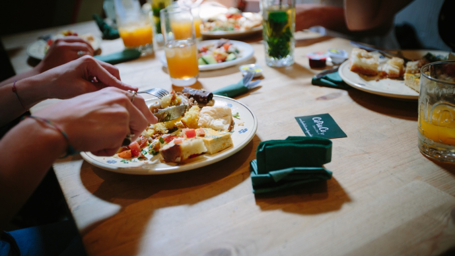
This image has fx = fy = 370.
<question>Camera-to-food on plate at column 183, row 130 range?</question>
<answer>54 centimeters</answer>
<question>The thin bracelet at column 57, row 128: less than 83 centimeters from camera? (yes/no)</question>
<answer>yes</answer>
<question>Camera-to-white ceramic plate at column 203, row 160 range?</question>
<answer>48 centimeters</answer>
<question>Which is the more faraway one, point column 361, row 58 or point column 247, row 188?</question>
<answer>point column 361, row 58</answer>
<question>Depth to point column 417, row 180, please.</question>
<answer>46 centimeters</answer>
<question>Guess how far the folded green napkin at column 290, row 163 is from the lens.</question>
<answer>46 centimeters</answer>
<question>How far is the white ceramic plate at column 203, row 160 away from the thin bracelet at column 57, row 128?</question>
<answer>18 centimeters</answer>
